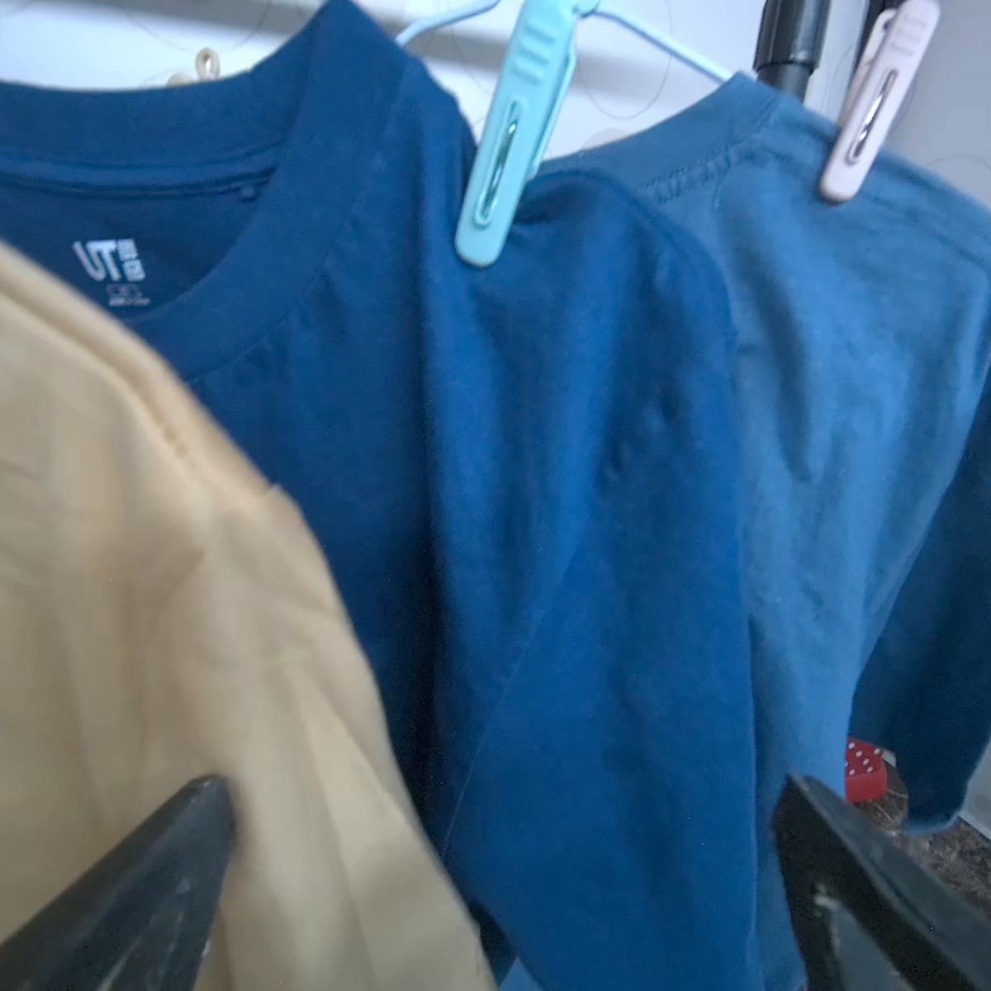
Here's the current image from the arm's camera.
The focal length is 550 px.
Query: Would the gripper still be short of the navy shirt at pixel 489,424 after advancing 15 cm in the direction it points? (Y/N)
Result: N
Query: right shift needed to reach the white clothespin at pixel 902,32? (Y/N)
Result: Y
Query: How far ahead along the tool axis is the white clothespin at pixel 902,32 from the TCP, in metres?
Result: 0.162
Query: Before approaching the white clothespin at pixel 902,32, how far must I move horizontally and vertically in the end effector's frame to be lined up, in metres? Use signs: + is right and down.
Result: 0.130, -0.132
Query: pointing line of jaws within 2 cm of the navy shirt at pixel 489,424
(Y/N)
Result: N
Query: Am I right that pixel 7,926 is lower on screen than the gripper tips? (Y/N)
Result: Y
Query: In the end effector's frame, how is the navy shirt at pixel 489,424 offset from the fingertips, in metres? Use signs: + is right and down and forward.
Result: -0.004, -0.033, 0.086
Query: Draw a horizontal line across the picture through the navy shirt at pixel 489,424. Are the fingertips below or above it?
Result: below
